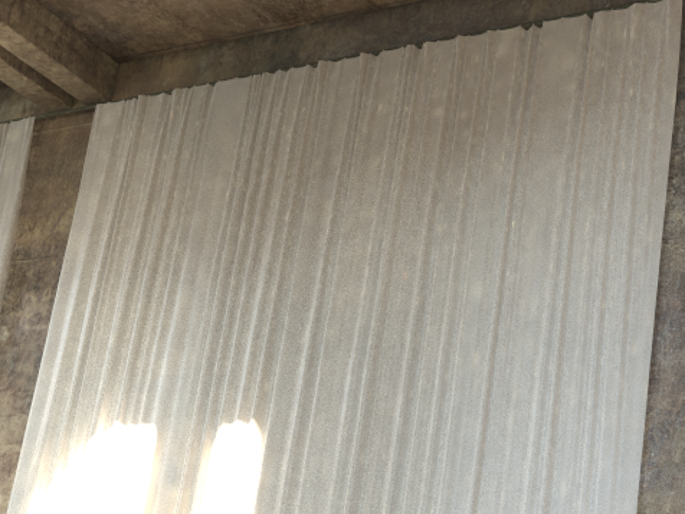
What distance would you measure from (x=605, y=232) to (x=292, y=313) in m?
3.54

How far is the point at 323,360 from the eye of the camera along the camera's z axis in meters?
13.1

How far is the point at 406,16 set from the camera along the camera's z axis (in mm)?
14636

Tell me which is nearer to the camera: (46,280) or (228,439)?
(228,439)

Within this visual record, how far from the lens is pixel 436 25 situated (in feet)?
47.0

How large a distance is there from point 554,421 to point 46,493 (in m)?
6.26

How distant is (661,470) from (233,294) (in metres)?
5.39

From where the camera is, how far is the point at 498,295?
12230 millimetres

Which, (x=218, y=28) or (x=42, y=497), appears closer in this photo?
(x=42, y=497)

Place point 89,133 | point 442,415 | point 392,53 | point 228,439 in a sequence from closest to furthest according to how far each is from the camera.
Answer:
1. point 442,415
2. point 228,439
3. point 392,53
4. point 89,133

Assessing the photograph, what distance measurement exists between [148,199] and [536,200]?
16.9ft

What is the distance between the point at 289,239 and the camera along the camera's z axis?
46.2 ft

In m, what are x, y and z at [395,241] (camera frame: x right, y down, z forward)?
(0.55, -0.15, 13.26)

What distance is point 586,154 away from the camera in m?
12.4

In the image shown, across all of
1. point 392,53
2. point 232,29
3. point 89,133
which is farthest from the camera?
point 89,133

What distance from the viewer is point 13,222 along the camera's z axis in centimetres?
1677

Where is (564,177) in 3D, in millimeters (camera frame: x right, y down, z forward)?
(2157, -760, 12385)

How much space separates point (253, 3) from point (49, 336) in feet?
15.1

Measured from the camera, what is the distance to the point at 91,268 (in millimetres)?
15663

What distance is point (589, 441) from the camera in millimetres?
11134

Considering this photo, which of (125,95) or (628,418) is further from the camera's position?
(125,95)

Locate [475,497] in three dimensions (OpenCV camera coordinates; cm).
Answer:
(123, 221, 1150)

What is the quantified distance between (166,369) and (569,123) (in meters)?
5.18
